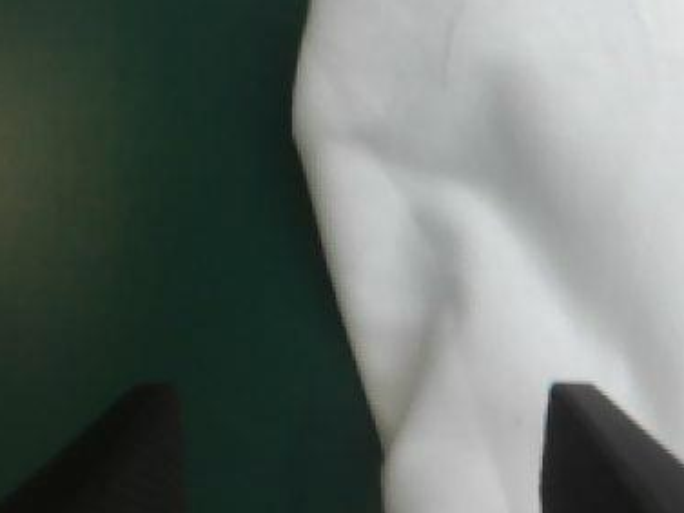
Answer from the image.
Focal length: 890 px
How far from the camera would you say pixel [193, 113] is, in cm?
~19.4 cm

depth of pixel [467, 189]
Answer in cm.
~19.5 cm

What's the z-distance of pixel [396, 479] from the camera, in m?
~0.205 m

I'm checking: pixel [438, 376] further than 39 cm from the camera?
no

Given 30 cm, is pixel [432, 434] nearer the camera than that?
yes

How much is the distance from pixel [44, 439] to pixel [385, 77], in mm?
~116 mm

